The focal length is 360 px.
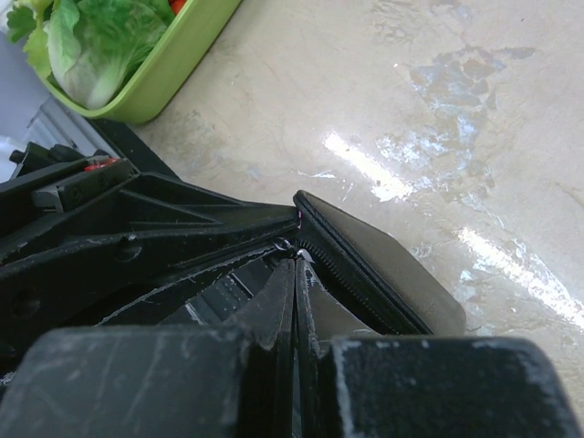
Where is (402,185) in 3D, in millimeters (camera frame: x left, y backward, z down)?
(-106, -367, -40)

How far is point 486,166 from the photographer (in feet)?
1.115

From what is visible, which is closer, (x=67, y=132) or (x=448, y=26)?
(x=448, y=26)

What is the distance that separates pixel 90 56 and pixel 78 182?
351 millimetres

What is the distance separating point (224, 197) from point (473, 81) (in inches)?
12.24

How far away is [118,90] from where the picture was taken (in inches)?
17.44

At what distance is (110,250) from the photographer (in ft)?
0.384

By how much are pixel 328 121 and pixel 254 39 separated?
0.575 feet

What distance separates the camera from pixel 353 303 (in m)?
0.174

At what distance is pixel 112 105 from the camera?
0.443 m

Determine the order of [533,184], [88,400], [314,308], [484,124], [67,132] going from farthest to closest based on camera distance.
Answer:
[67,132]
[484,124]
[533,184]
[314,308]
[88,400]

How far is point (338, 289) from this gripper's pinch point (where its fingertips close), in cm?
3.8

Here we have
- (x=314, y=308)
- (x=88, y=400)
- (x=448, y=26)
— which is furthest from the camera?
(x=448, y=26)

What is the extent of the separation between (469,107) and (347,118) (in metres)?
0.126

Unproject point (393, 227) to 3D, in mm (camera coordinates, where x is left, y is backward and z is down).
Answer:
(-95, -362, 3)

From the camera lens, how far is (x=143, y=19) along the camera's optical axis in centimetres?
40.5

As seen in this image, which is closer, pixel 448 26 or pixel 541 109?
pixel 541 109

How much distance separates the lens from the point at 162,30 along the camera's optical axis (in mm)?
433

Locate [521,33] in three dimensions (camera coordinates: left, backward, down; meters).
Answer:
(-0.220, -0.351, -0.190)

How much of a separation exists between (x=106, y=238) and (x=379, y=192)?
300 millimetres

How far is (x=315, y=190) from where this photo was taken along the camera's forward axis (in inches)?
15.89

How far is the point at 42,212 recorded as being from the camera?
13.1 cm

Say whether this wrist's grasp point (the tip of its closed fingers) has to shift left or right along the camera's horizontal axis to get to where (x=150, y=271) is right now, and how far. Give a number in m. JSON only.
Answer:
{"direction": "left", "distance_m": 0.053}

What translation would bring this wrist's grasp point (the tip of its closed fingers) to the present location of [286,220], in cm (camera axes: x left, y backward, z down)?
(0.4, -2.4, -2.0)

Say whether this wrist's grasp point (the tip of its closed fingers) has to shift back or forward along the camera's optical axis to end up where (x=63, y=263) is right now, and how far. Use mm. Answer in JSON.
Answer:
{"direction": "back", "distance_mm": 45}

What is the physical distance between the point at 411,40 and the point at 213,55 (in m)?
0.271
